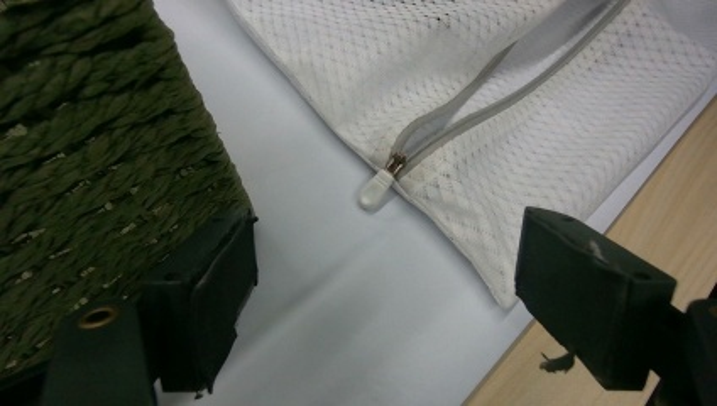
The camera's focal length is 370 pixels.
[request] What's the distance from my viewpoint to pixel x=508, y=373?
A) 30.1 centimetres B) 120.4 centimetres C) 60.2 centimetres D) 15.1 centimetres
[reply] D
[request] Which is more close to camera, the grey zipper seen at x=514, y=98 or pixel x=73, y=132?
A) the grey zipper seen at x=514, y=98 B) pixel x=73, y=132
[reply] B
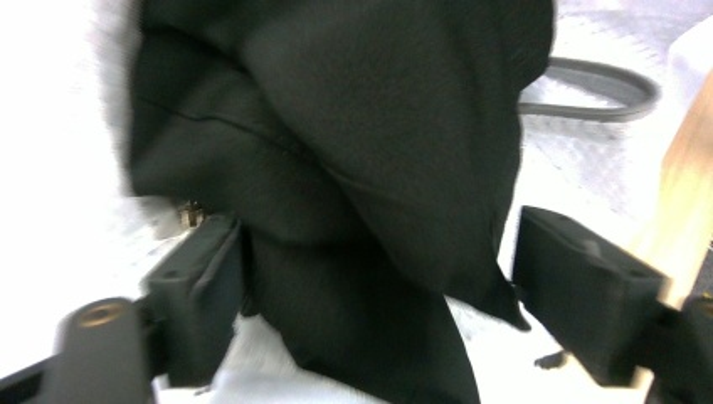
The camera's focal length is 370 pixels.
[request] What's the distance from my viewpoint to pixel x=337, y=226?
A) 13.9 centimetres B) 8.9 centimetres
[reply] B
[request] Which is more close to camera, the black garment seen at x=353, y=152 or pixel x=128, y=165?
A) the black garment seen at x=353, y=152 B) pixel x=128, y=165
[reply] A
